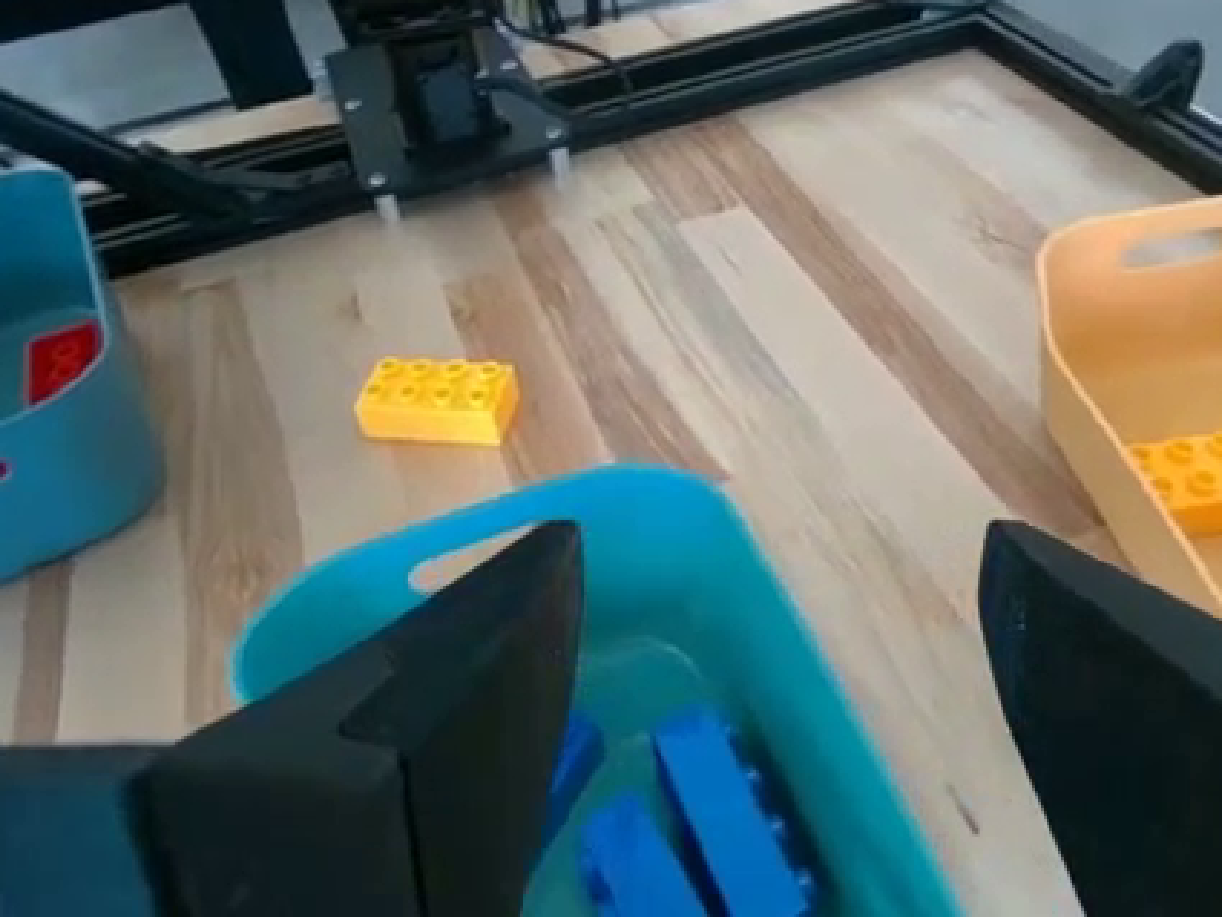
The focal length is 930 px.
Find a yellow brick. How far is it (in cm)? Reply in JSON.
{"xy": [432, 401], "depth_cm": 40.1}
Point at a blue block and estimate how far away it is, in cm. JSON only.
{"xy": [737, 840], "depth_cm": 24.8}
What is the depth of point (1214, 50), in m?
2.490
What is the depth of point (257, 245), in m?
0.538
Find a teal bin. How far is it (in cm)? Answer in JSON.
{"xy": [694, 630], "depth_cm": 31.6}
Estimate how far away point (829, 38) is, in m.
0.660
